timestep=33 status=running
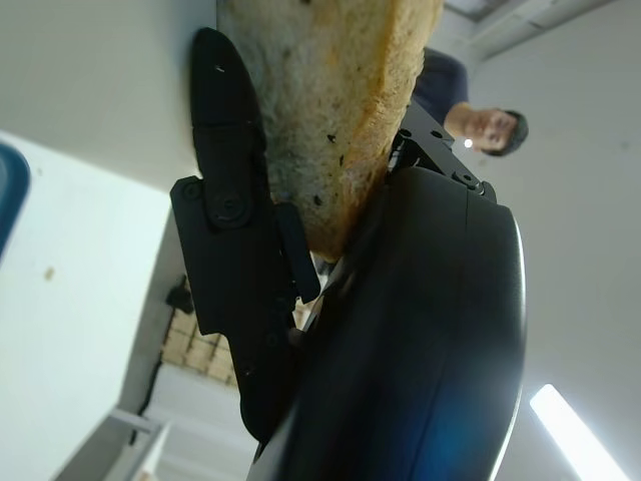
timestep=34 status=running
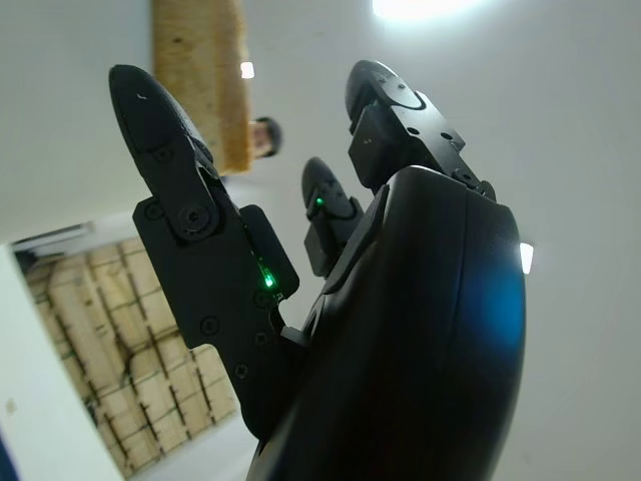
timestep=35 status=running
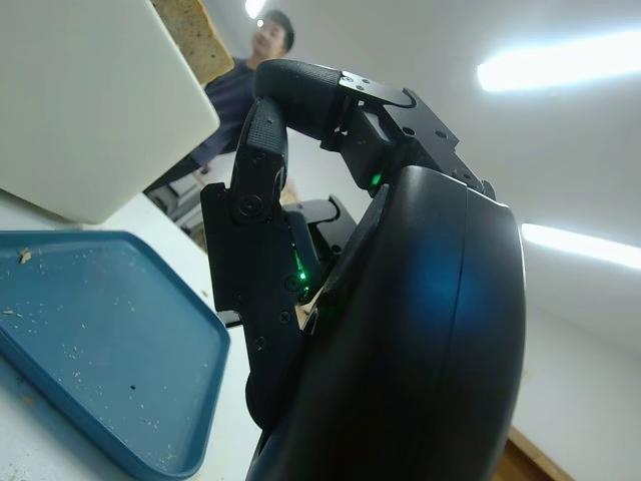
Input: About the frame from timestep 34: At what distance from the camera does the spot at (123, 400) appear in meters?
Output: 2.818 m
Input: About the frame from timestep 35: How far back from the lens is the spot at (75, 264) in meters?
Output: 0.228 m
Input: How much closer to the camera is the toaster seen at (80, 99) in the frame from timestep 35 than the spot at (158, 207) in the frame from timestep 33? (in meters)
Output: 0.264 m
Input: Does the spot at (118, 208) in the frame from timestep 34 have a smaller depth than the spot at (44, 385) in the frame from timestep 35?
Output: No
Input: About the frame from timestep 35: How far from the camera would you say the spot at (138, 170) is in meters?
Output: 0.272 m
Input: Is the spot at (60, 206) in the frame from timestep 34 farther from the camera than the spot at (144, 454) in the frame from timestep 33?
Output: No
